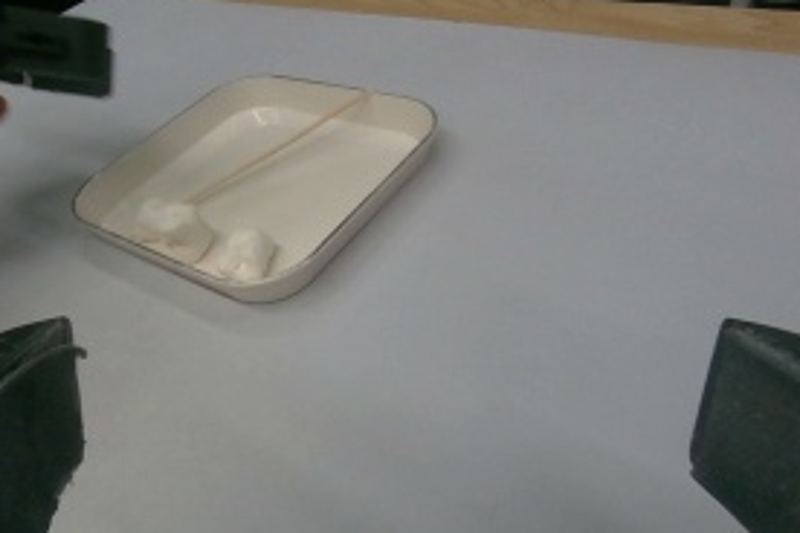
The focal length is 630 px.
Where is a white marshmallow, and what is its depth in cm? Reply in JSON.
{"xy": [247, 250], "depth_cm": 27.0}
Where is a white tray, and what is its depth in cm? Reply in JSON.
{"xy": [311, 195], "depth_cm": 31.3}
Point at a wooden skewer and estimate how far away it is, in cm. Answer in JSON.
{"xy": [331, 114], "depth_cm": 35.7}
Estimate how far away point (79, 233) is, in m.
0.33
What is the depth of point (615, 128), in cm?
30.5
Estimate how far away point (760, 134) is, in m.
0.28
